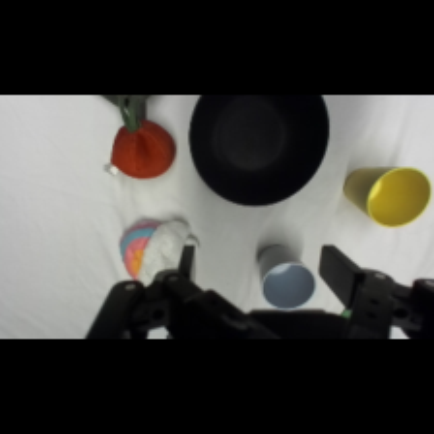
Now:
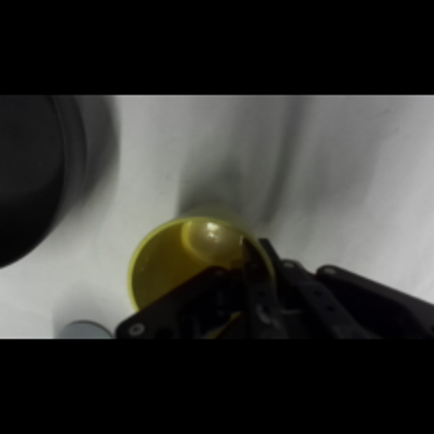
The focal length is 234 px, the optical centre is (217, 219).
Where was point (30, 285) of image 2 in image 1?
[246, 224]
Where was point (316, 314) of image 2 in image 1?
on the gripper
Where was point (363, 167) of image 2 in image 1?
out of view
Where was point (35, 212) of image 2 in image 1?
[267, 178]
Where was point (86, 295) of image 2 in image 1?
[278, 227]
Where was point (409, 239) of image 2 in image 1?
out of view
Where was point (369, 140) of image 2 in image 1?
out of view
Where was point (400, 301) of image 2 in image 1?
on the gripper
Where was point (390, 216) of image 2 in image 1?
out of view
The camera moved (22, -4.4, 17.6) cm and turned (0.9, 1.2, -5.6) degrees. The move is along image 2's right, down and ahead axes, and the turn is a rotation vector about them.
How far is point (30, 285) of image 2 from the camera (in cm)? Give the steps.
Match in image 1: (246, 224)
Lens distortion: small
With the camera's turn undone = (246, 224) rotated by (-0.9, -1.2, 5.6) degrees = (240, 230)
Shift in x = 240 - 30 = 210 px
Pixels from centre = 240 - 217 = 23 px
Depth = (focal length × move right - pixels from centre × move ahead) / shift = (234 × 22 - 23 × 17.6) / 210 = (5148 - 404.8) / 210 = 4743.2 / 210 = 22.6 cm
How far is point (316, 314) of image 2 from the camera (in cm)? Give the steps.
Match in image 1: it moves with the camera, so can't triangulate
Estimated depth ≈ 7.9 cm
